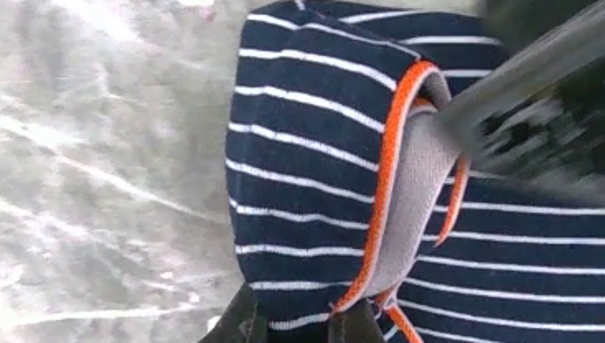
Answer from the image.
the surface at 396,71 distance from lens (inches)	5
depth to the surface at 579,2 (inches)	5
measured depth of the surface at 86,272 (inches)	6
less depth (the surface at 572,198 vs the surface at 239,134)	surface at 239,134
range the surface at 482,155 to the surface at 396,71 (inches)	1
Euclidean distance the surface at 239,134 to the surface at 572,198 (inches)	3
